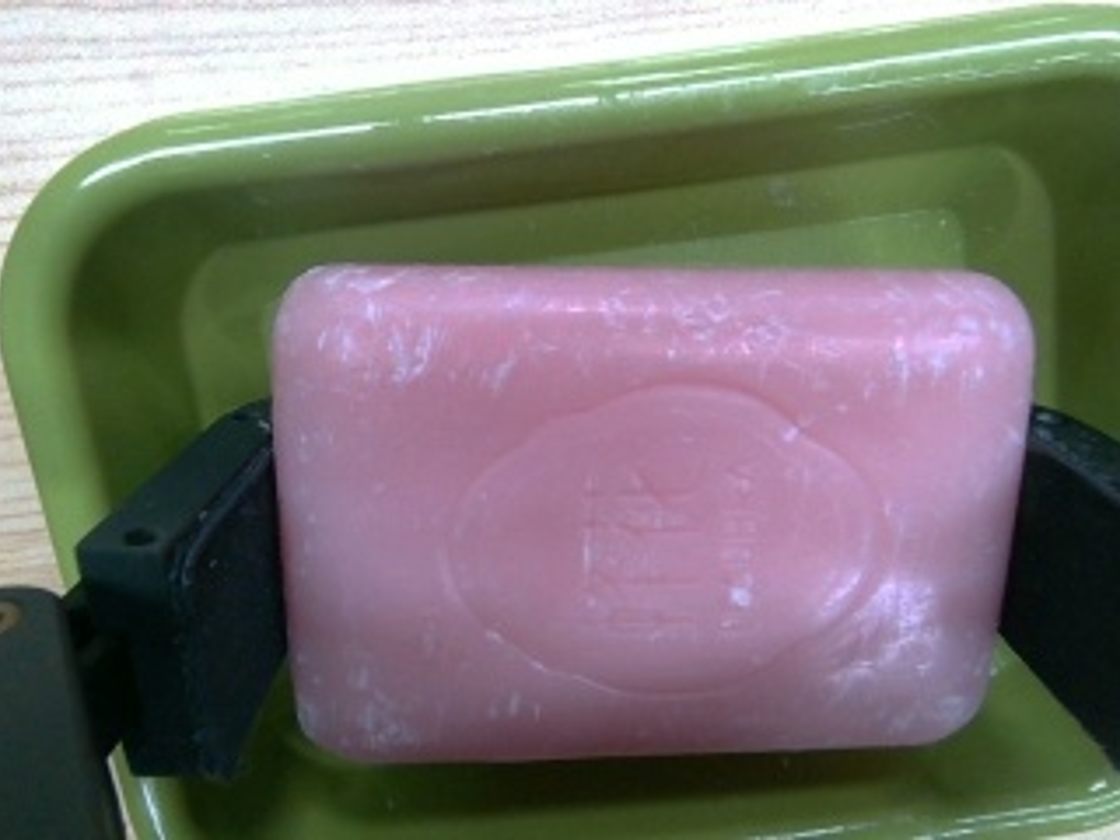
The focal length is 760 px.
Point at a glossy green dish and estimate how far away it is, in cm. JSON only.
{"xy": [1027, 148], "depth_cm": 9.1}
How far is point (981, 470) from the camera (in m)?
0.071
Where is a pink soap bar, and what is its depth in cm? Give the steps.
Position in the image: (652, 481)
Endpoints: (281, 514), (1013, 514)
Size in pixels = 1013 - 281 = 732 px
True size ≈ 7.0 cm
Distance from the camera = focal length * true size / size in pixels = 760 * 7.0 / 732 = 7.3 cm
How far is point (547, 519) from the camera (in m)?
0.069
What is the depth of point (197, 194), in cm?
7.7
